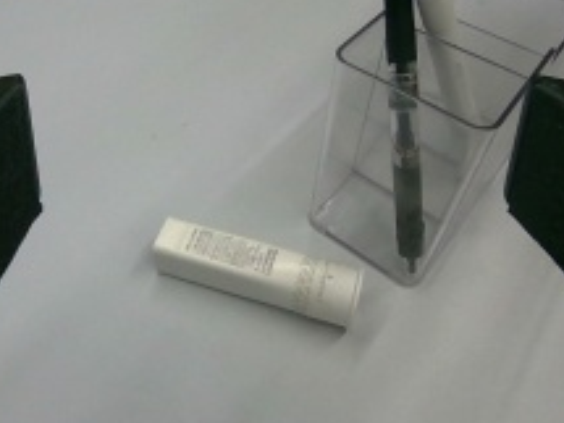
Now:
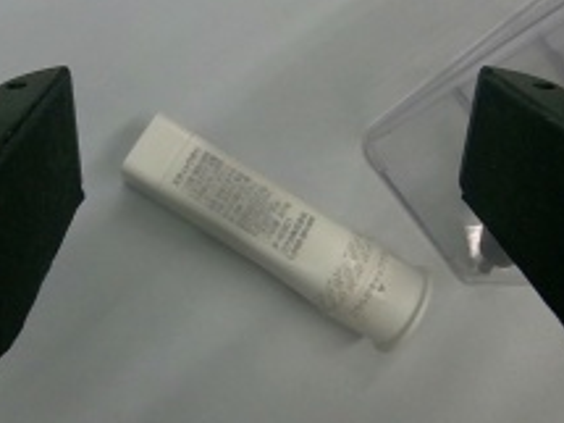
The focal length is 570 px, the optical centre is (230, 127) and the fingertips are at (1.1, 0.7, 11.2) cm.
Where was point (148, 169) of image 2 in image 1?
[168, 245]
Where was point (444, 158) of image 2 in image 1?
[369, 216]
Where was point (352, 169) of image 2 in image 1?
[305, 233]
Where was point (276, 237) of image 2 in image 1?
[255, 265]
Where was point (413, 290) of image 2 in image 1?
[351, 274]
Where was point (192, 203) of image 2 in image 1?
[200, 259]
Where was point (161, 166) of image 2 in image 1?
[176, 242]
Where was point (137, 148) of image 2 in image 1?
[159, 237]
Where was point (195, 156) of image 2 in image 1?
[195, 233]
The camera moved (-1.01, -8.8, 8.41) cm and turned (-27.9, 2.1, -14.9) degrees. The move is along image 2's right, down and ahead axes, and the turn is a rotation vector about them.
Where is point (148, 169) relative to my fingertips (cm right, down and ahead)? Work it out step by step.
Same point in image 1: (168, 245)
Lens distortion: small
Corrected for the turn = (168, 245) rotated by (27.9, -2.1, 14.9) degrees = (153, -60)
Parallax in y = -60 - 169 = -229 px
Pixels from centre = -60 - 127 = -187 px
Depth = (focal length * move down - pixels from centre * move ahead) / parallax = (570 * (-8.8) - (-187) * 8.41) / (-229) = (-5016 - (-1572.67)) / (-229) = -3443.33 / (-229) = 15.0 cm
Right of the camera = (x - centre x) * depth / focal length = (148 - 230) * 15.0 / 570 = -2.2 cm
Down from the camera = (y - centre y) * depth / focal length = (169 - 127) * 15.0 / 570 = 1.1 cm
Offset = (right, down, depth) - fingertips = (-2.2, 1.1, 15.0) - (1.1, 0.7, 11.2) = (-3.3, 0.4, 3.8) cm
Would the fingertips close on that exact spot? no
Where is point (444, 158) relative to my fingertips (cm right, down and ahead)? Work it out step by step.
Same point in image 1: (369, 216)
Lens distortion: small
Corrected for the turn = (369, 216) rotated by (27.9, -2.1, 14.9) degrees = (360, -34)
Parallax in y = -34 - 158 = -192 px
Pixels from centre = -34 - 127 = -161 px
Depth = (focal length * move down - pixels from centre * move ahead) / parallax = (570 * (-8.8) - (-161) * 8.41) / (-192) = (-5016 - (-1354.01)) / (-192) = -3661.99 / (-192) = 19.1 cm
Right of the camera = (x - centre x) * depth / focal length = (444 - 230) * 19.1 / 570 = 7.2 cm
Down from the camera = (y - centre y) * depth / focal length = (158 - 127) * 19.1 / 570 = 1.0 cm
Offset = (right, down, depth) - fingertips = (7.2, 1.0, 19.1) - (1.1, 0.7, 11.2) = (6.1, 0.3, 7.9) cm
Would the fingertips close on that exact spot? no
